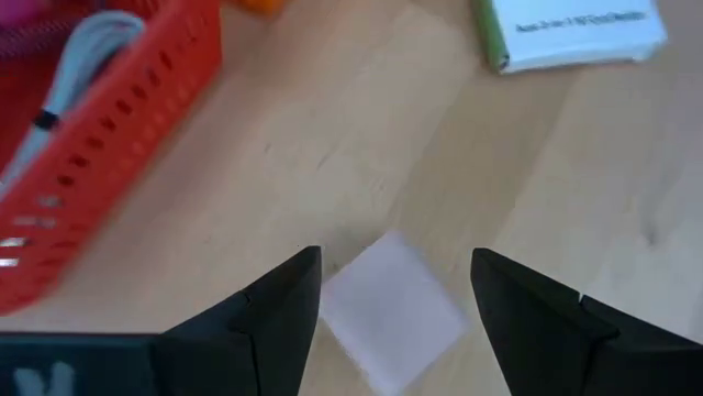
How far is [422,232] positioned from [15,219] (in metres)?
0.13

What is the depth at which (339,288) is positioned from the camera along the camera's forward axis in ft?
0.39

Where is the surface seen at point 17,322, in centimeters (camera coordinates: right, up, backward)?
(-12.2, -4.4, -12.7)

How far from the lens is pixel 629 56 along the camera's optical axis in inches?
7.02

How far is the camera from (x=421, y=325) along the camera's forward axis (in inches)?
4.65

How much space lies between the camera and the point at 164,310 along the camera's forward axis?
0.13 m

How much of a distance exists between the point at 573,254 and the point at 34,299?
0.706 feet

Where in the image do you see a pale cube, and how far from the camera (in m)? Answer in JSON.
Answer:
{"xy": [391, 314], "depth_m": 0.118}

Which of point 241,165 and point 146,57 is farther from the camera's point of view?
point 241,165

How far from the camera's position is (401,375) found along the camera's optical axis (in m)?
0.11

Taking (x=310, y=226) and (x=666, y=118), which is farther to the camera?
(x=666, y=118)

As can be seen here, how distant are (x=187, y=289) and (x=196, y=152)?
0.186ft

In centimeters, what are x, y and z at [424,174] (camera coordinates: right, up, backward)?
(3.1, 1.2, -15.8)

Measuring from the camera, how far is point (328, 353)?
0.445 ft

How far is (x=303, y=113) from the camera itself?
0.16 m

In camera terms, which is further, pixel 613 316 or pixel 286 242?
pixel 286 242

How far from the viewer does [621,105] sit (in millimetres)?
179

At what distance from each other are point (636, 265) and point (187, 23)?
0.20 meters
